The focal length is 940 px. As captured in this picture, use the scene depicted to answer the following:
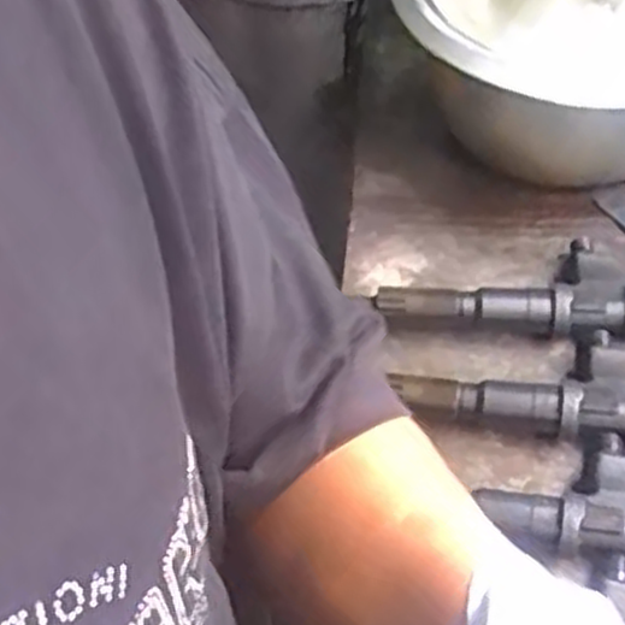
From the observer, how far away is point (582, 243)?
536 millimetres

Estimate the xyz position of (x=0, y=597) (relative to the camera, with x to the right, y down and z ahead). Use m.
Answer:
(-0.059, 0.055, 0.182)

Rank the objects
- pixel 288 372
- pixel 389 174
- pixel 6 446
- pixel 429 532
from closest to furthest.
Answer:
pixel 6 446
pixel 429 532
pixel 288 372
pixel 389 174

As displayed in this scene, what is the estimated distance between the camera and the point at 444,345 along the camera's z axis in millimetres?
505

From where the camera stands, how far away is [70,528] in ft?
0.64

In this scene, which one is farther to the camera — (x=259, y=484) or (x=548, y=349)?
(x=548, y=349)

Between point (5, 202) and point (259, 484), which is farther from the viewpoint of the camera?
point (259, 484)

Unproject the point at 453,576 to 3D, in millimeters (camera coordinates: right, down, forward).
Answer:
(41, 77, 264)

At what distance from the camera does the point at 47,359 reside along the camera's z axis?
19.5 cm

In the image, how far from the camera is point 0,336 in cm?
18.8

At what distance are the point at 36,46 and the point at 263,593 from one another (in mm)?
206

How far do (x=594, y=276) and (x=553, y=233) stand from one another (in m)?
0.06

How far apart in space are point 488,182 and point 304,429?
1.052 ft

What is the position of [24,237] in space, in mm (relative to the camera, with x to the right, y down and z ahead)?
(-57, -14, 197)

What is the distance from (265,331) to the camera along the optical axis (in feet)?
0.99

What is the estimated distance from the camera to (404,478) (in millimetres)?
311

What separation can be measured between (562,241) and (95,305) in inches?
15.54

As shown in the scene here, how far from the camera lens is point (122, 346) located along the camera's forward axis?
21.4cm

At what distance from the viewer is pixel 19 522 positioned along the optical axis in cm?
18.7

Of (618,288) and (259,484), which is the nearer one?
(259,484)

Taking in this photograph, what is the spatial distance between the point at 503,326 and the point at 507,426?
6.1 cm

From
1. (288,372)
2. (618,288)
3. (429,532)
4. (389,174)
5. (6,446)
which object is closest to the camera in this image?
(6,446)

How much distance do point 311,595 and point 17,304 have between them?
16.5 cm
